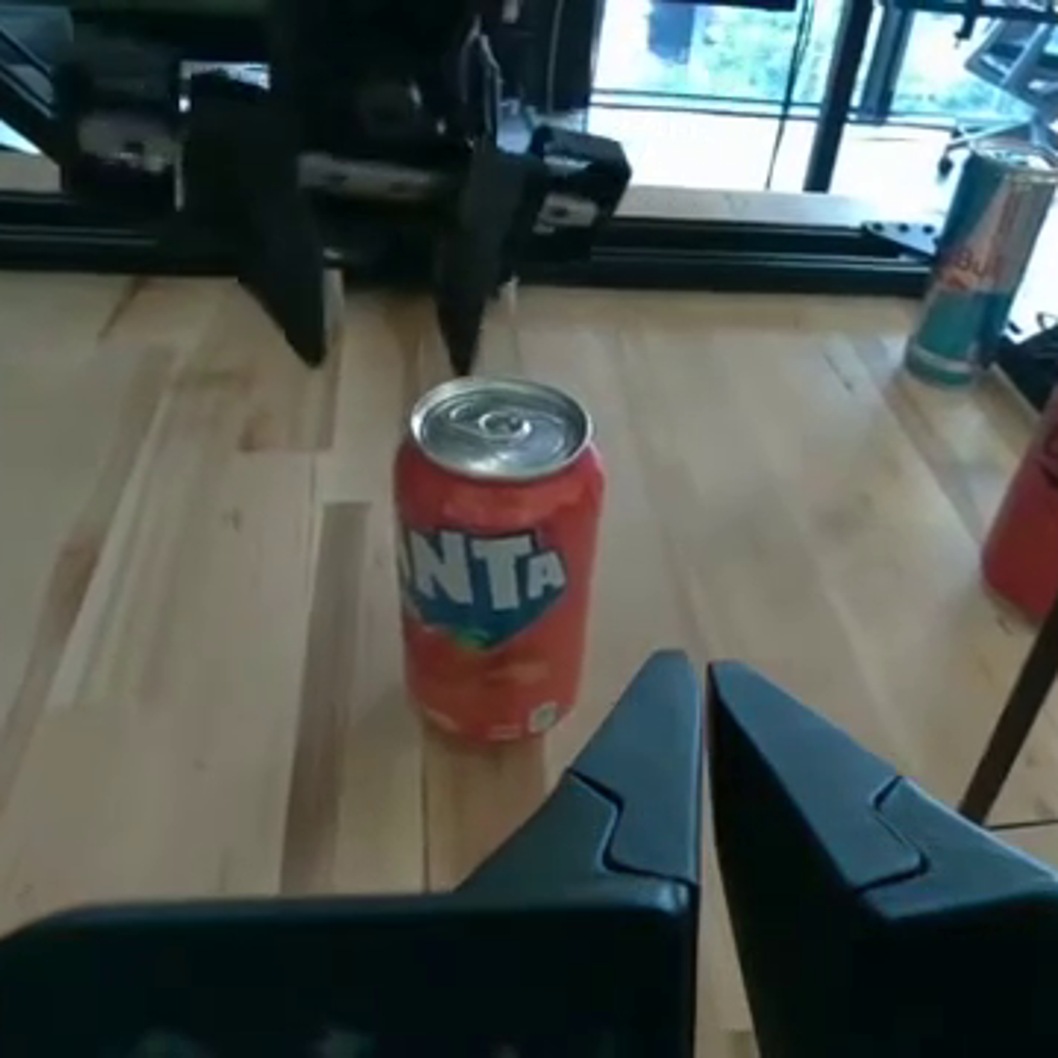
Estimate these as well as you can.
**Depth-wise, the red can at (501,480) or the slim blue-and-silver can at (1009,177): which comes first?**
The red can.

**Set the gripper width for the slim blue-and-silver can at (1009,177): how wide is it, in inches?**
Roughly 1.9 in.

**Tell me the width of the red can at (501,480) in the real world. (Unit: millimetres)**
Roughly 58 mm.

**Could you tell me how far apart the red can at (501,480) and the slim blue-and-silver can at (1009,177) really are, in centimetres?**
Roughly 38.4 cm.

